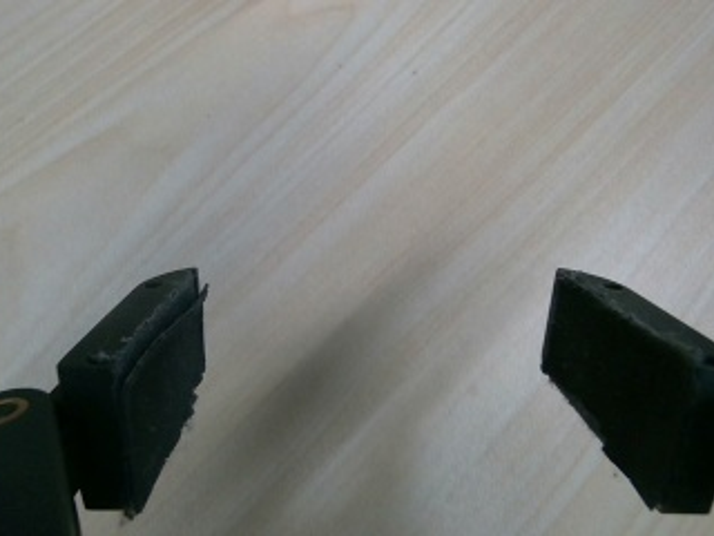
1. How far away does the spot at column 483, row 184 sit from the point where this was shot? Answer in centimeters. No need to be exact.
About 16 centimeters
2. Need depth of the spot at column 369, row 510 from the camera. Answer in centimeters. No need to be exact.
About 14 centimeters
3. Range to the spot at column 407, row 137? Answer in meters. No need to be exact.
About 0.16 meters
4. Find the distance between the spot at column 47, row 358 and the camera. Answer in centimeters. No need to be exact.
About 14 centimeters
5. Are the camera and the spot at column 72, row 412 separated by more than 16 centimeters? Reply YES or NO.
NO
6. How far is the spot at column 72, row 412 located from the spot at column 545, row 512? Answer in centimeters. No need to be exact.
About 13 centimeters
